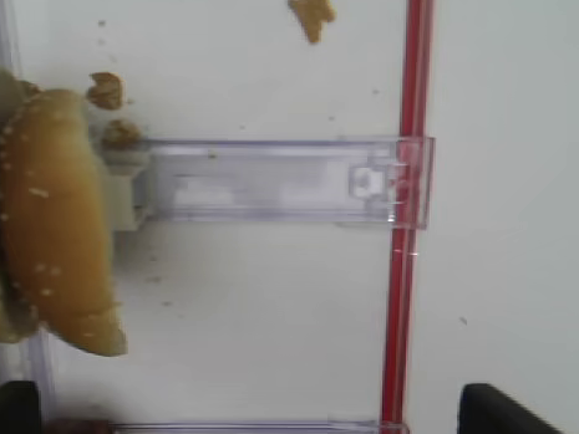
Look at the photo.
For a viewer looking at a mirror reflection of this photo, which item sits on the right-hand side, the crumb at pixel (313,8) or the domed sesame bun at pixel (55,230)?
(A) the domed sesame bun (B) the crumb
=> A
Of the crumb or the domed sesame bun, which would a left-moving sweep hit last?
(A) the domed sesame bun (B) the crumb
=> A
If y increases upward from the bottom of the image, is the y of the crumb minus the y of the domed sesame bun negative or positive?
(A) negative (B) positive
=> B
